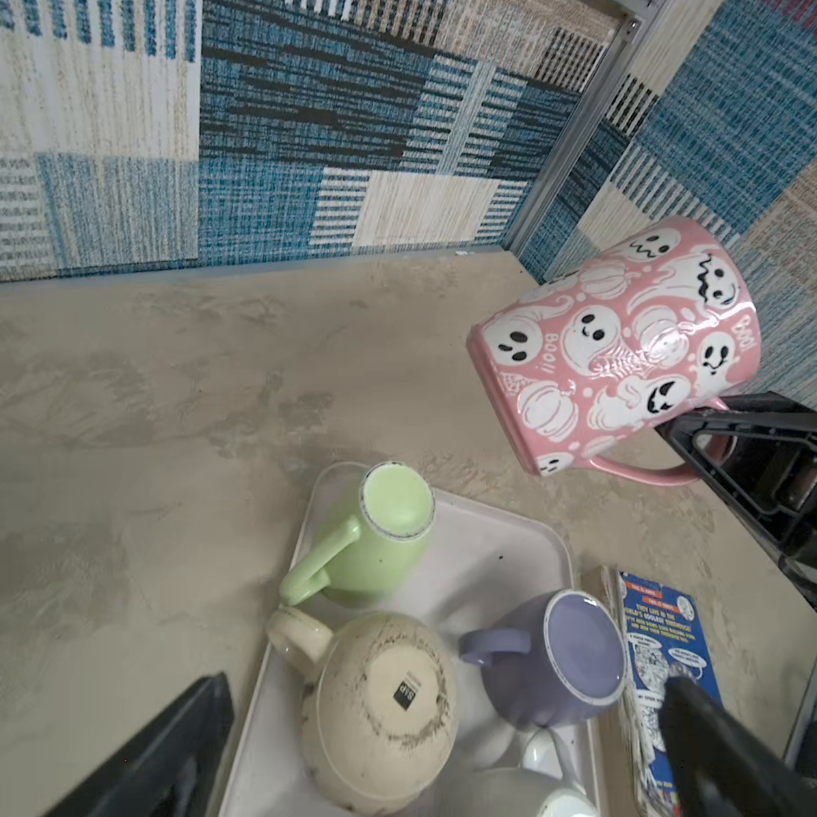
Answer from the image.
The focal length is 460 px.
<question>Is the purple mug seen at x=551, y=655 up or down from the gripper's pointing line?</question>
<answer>Down</answer>
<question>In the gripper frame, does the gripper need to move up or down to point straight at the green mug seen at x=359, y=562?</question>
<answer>Down</answer>
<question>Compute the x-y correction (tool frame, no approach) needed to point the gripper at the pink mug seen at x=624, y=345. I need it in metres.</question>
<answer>Right 0.081 m and up 0.014 m</answer>
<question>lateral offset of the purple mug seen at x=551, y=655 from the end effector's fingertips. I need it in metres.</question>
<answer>Right 0.077 m</answer>
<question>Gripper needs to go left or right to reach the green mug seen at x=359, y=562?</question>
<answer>Left</answer>
